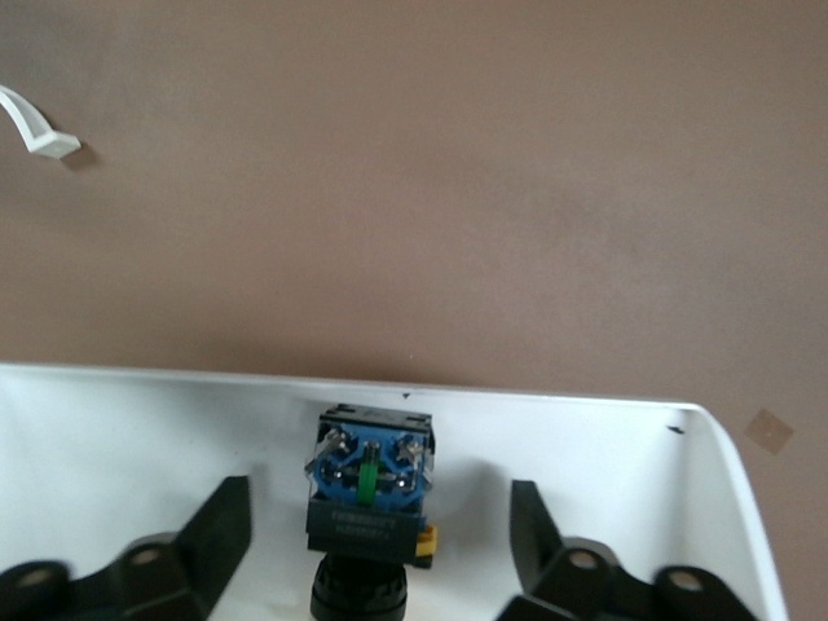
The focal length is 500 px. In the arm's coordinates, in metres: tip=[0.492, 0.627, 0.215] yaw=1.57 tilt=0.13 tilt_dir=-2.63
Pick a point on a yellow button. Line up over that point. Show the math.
Yellow button: pixel (371, 500)
Going straight down, the gripper lands at: (384, 494)
Gap right in the picture ≈ -0.001 m
Gap up in the picture ≈ 0.005 m
Picture right, in the arm's axes = (cos(yaw), sin(yaw)) = (cos(1.57), sin(1.57)) = (0.001, 1.000)
Picture up, in the arm's axes = (-sin(yaw), cos(yaw)) = (-1.000, 0.001)
Move = gap right × picture right + gap up × picture up = -0.001 × (0.001, 1.000) + 0.005 × (-1.000, 0.001) = (-0.005, -0.001) m
New position = tip + move = (0.492, 0.627) + (-0.005, -0.001) = (0.487, 0.626) m
Distance to move = √((-0.005)² + (-0.001)²) = 0.005 m
Lined up before moving (within 0.02 m)? 0.005 < 0.02, so yes
